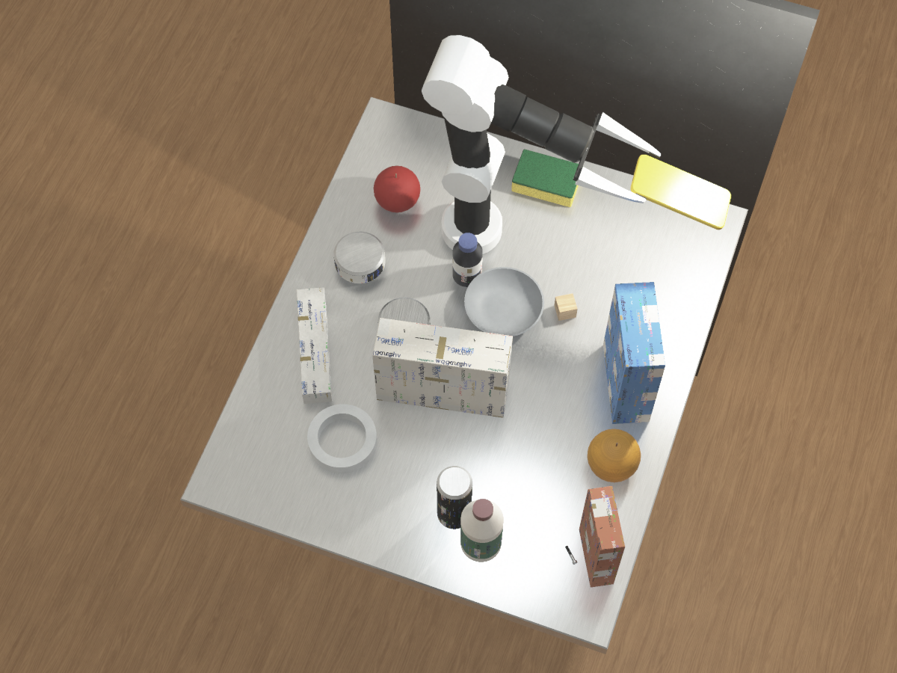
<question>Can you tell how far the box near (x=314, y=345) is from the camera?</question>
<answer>2.4 m</answer>
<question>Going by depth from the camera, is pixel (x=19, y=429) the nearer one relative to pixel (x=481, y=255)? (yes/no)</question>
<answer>No</answer>
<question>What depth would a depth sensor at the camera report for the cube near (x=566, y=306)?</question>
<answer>2.5 m</answer>
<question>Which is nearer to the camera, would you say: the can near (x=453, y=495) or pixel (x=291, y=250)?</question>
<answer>The can near (x=453, y=495)</answer>
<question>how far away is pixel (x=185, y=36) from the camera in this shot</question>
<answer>3.9 m</answer>
